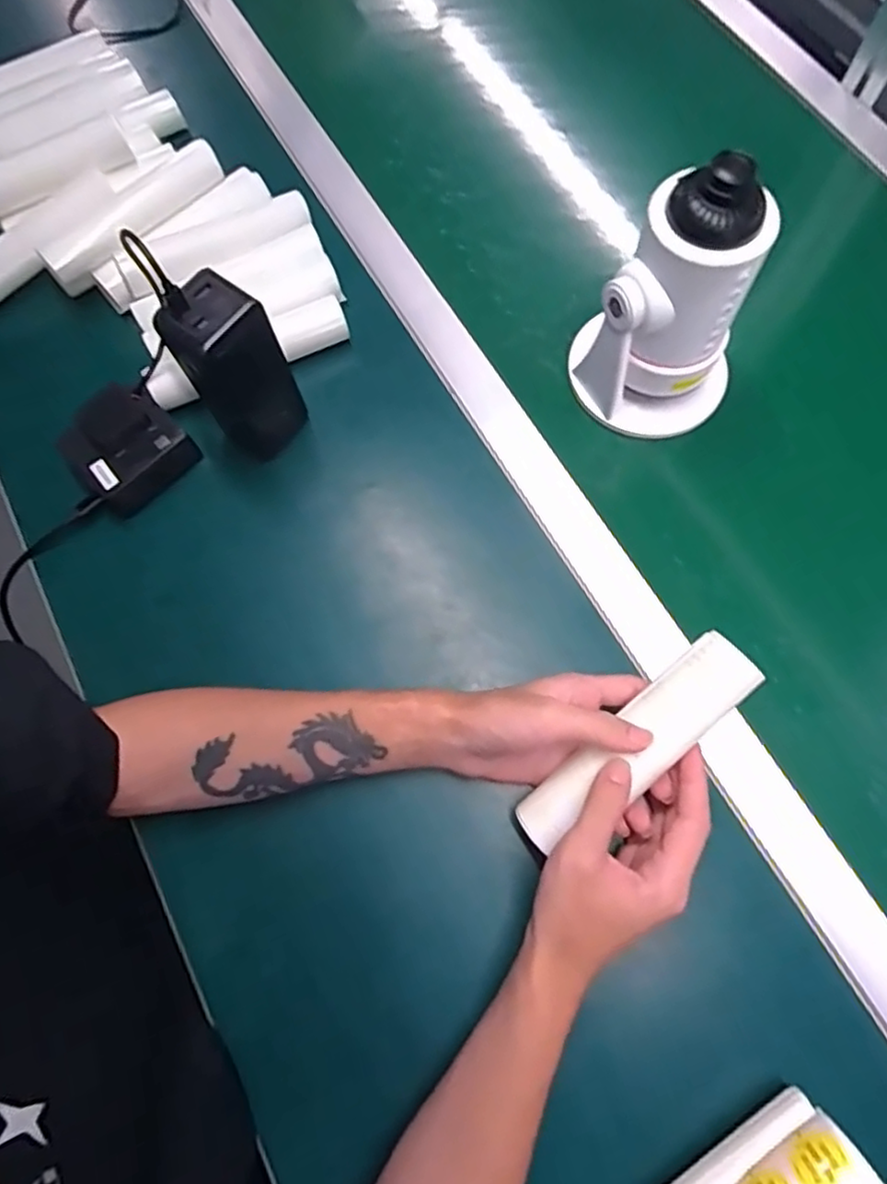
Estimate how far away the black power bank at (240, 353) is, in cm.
46.7
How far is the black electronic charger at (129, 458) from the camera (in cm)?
50.5
